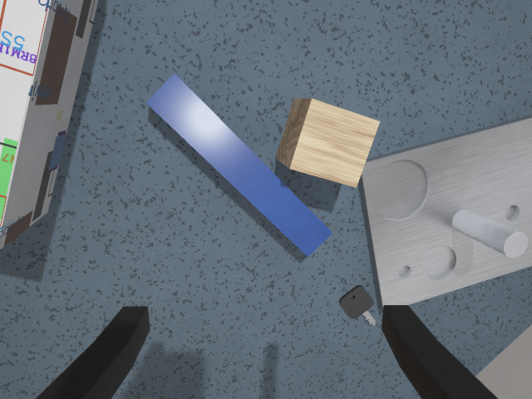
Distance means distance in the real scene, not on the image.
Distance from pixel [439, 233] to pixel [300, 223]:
137 millimetres
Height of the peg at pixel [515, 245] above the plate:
61 millimetres
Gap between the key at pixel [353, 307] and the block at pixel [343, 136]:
110 millimetres
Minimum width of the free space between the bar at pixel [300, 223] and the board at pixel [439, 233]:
37 millimetres
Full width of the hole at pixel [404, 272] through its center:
13 millimetres
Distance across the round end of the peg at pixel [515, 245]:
21 millimetres
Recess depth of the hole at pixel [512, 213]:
5 millimetres
